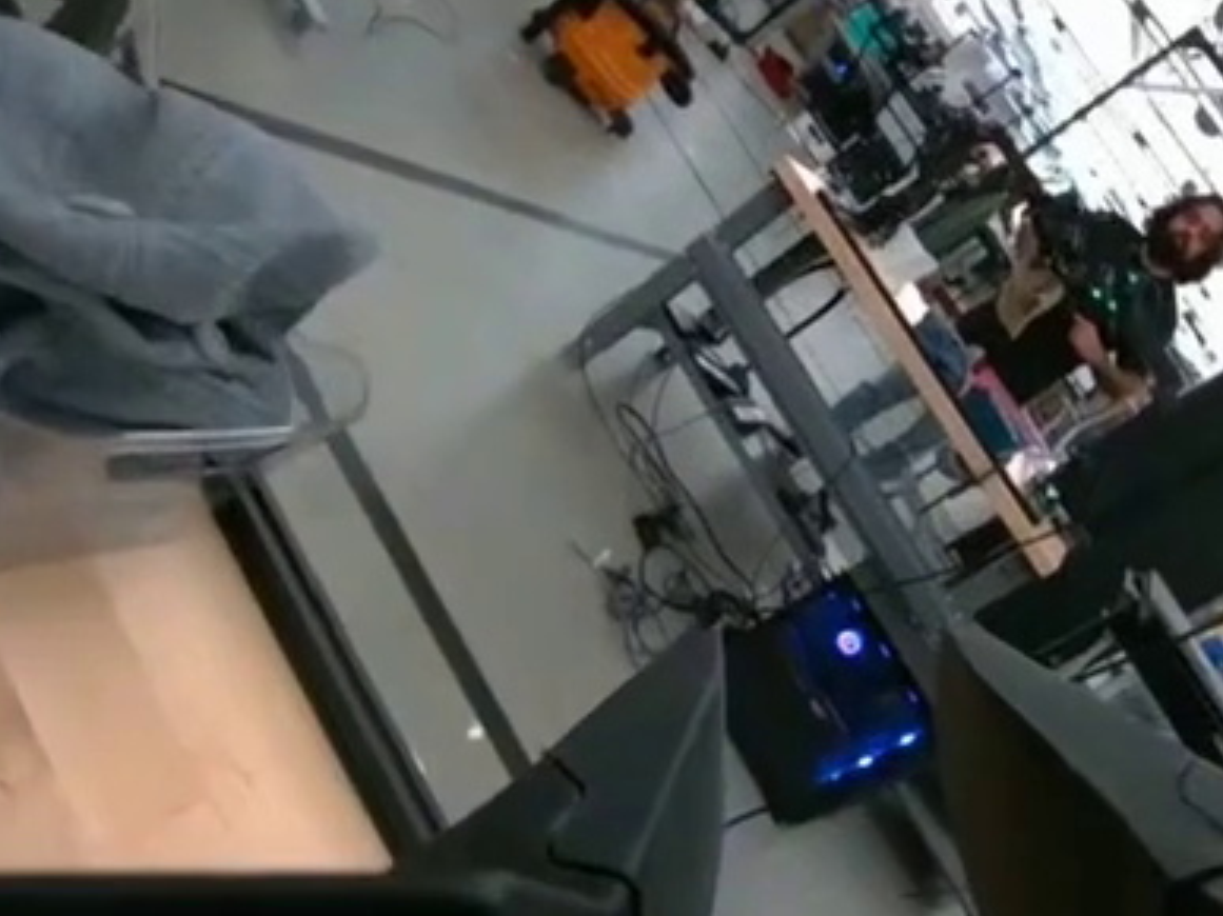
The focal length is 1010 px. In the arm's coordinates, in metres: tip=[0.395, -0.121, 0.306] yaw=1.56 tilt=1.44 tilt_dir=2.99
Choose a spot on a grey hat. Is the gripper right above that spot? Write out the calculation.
Grey hat: at (26, 206)
Going straight down, the gripper lands: below the image
Gap right in the image ≈ -0.132 m
Gap up in the image ≈ 0.185 m
Image right, in the arm's axes = (cos(yaw), sin(yaw)) = (cos(1.56), sin(1.56)) = (0.011, 1.000)
Image up, in the arm's axes = (-sin(yaw), cos(yaw)) = (-1.000, 0.011)
Move = gap right × image right + gap up × image up = -0.132 × (0.011, 1.000) + 0.185 × (-1.000, 0.011) = (-0.186, -0.130) m
New position = tip + move = (0.395, -0.121) + (-0.186, -0.130) = (0.209, -0.251) m
Length of the move = √((-0.186)² + (-0.130)²) = 0.227 m
Lined up (within 0.02 m)? 0.227 ≥ 0.02, so no
